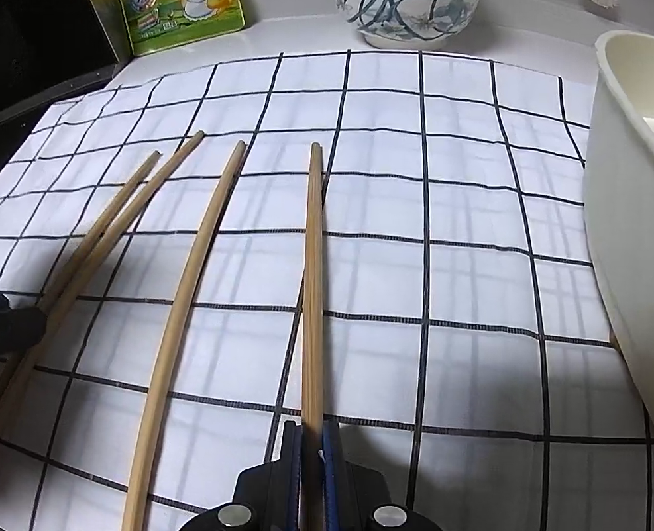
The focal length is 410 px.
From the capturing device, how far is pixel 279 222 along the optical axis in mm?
179

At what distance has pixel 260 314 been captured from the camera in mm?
152

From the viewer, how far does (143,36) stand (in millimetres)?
352

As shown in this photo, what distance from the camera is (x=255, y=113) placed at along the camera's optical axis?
0.777ft

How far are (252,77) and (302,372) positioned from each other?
20.8 cm

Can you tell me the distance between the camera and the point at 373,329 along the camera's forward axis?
14.4 centimetres

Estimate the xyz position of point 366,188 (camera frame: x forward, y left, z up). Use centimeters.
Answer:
(18.7, -1.8, 3.6)

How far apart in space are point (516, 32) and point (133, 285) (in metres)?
0.397

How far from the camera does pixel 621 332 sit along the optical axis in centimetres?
11.9

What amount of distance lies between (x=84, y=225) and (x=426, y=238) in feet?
0.586

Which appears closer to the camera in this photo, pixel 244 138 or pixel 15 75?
pixel 244 138

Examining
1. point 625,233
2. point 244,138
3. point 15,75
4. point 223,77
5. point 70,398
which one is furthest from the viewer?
point 15,75

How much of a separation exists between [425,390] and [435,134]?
0.143 metres

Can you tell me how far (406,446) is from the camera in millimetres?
118

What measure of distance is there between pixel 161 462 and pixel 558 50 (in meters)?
0.431

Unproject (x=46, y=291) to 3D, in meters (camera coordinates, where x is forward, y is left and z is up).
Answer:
(0.175, 0.144, -0.007)

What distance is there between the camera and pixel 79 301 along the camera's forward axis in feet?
0.550

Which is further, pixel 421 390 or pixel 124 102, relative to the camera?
pixel 124 102

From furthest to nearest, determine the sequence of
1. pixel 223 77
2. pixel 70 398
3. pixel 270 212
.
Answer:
pixel 223 77, pixel 270 212, pixel 70 398

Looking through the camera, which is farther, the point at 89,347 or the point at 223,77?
the point at 223,77

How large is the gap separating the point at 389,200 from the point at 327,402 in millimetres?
95

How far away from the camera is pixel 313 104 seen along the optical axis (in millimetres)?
234

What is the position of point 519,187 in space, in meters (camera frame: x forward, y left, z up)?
(0.183, -0.094, 0.042)
